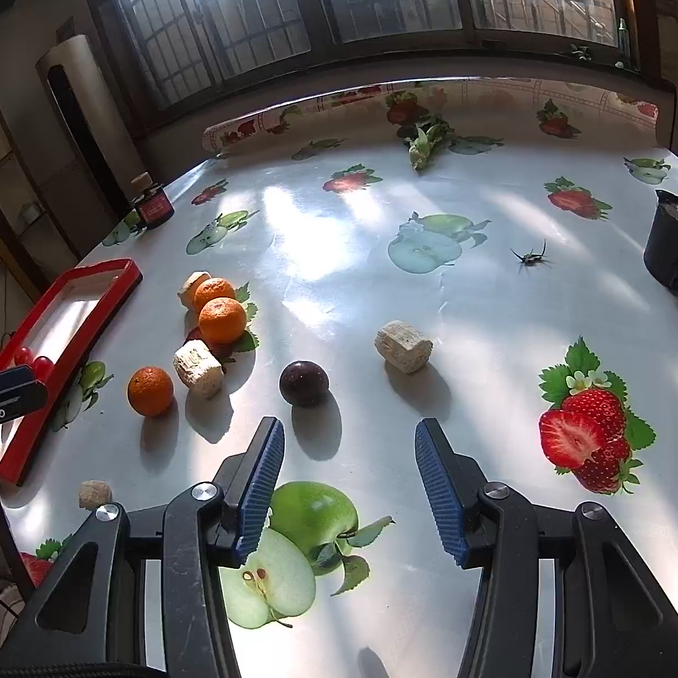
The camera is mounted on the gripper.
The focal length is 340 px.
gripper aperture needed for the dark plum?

About 2.8 cm across.

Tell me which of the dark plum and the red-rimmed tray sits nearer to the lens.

The closer one is the dark plum.

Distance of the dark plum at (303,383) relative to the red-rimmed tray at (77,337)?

Roughly 27.1 cm.

